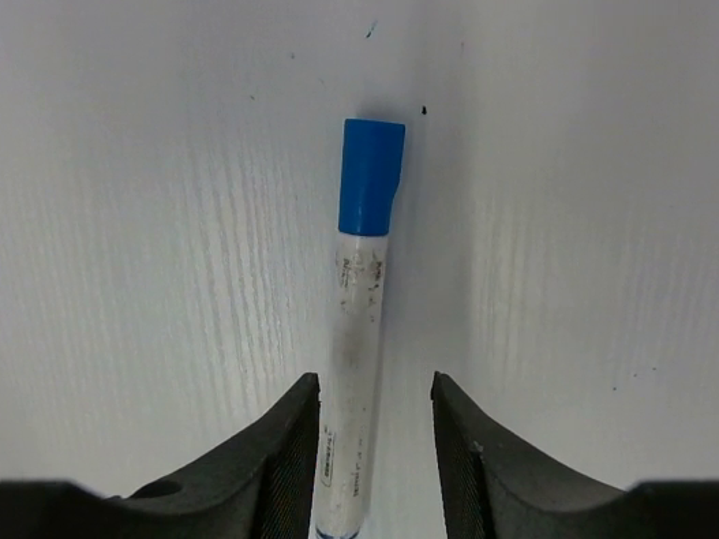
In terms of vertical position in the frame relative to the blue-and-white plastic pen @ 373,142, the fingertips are further down.
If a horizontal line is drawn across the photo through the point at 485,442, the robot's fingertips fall above it.
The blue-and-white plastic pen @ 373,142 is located 6.6 cm from the end effector's fingertips.
